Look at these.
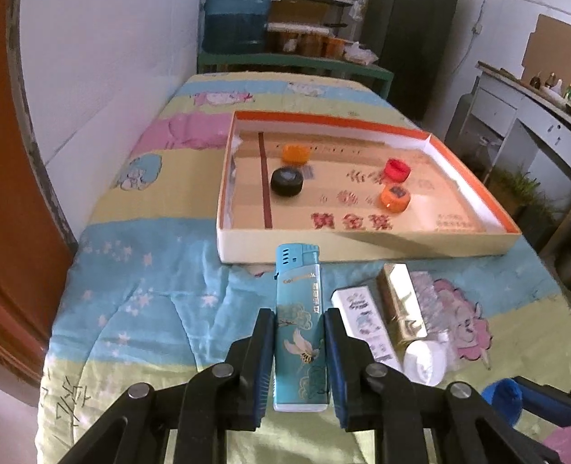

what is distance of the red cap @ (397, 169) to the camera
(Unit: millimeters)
309
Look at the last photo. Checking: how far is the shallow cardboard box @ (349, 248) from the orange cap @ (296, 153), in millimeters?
136
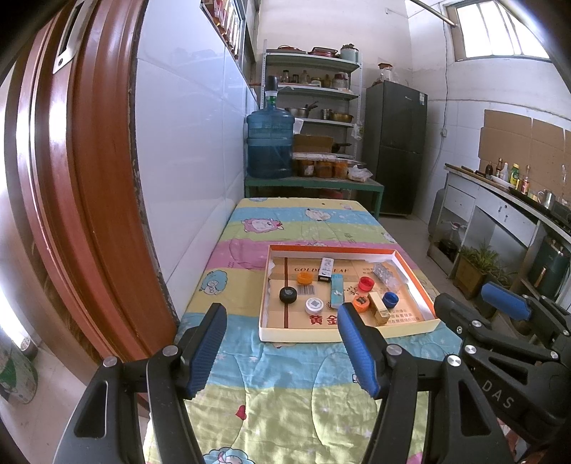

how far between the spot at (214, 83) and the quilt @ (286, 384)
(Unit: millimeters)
632
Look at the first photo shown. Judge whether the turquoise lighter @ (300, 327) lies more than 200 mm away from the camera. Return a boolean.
false
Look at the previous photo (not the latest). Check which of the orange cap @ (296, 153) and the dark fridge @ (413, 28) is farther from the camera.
dark fridge
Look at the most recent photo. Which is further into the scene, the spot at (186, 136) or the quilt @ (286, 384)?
spot at (186, 136)
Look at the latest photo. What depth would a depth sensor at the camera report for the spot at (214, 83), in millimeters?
412
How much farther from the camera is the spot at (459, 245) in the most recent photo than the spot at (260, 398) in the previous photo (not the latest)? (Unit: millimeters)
1161
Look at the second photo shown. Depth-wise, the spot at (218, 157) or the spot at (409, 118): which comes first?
spot at (218, 157)
